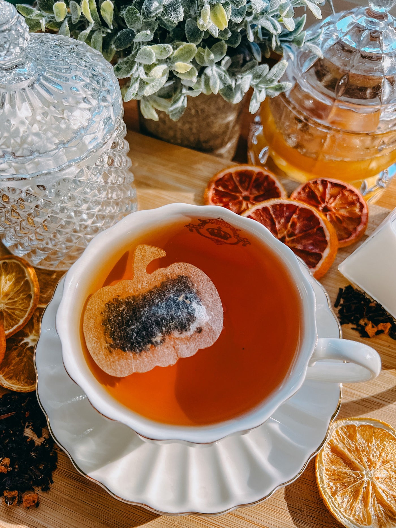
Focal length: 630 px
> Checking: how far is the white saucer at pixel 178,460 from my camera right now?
10.2 in
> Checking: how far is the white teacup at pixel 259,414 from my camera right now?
9.2 in
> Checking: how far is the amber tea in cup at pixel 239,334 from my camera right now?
10.8 in
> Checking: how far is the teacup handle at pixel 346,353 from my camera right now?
9.0 in
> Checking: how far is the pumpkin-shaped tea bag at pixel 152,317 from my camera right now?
10.6 in
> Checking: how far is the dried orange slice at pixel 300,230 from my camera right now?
12.6 in
